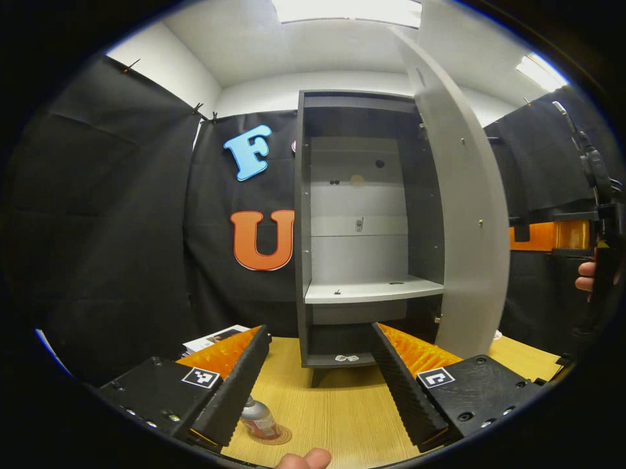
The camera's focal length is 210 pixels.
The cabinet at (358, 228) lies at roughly 28.6 inches from the camera.
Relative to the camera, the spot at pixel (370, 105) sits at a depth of 18.9 inches.
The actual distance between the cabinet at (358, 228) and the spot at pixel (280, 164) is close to 21.4 inches.
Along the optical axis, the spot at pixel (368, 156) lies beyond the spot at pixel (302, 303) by 11.9 inches.
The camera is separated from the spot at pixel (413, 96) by 18.1 inches.
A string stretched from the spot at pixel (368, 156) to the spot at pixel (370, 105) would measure 10.7 inches.
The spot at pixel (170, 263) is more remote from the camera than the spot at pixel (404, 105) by 11.5 inches.
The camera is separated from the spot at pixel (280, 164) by 37.9 inches.
